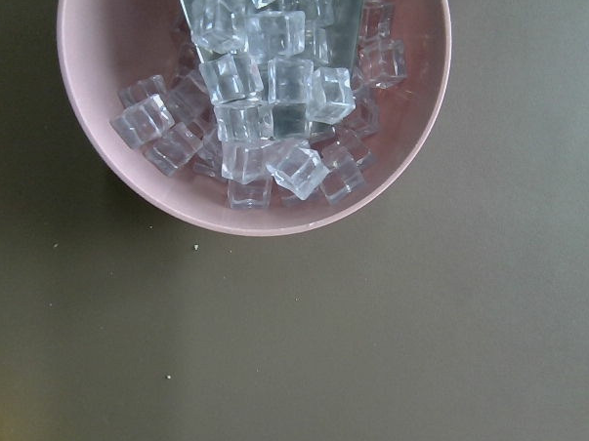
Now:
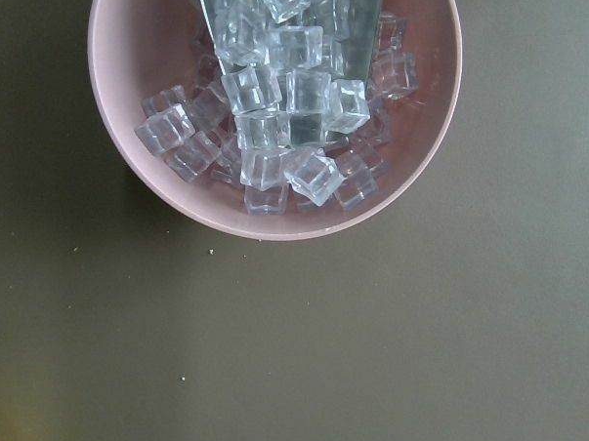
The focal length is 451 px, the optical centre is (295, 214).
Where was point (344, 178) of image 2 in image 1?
[329, 170]
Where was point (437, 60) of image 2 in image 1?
[426, 46]
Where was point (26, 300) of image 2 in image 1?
[6, 298]
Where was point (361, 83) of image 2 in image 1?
[346, 71]
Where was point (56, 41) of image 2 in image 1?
[31, 30]
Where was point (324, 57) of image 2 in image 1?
[307, 43]
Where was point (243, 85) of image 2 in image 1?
[222, 73]
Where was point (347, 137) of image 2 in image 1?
[333, 127]
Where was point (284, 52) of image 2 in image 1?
[265, 38]
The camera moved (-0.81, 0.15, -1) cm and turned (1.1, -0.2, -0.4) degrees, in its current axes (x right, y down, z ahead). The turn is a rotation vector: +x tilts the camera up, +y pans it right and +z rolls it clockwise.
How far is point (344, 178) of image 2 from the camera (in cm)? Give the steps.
In image 1: (329, 170)
Lens distortion: small
Without the rotation = (329, 170) rotated by (-1.1, 0.2, 0.4) degrees = (331, 179)
Disparity in x = 331 − 344 = -13 px
Pixels from centre = 331 − 295 = 36 px
Depth = (focal length × move right − pixels from centre × move ahead) ÷ disparity = (451 × (-0.81) − 36 × (-1)) ÷ (-13) = (-365.31 − (-36)) ÷ (-13) = -329.31 ÷ (-13) = 25.3 cm
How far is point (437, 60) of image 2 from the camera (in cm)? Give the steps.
In image 1: (426, 46)
Lens distortion: small
Without the rotation = (426, 46) rotated by (-1.1, 0.2, 0.4) degrees = (428, 57)
Disparity in x = 428 − 437 = -9 px, too small to triangulate
Depth ≈ 26.7 cm
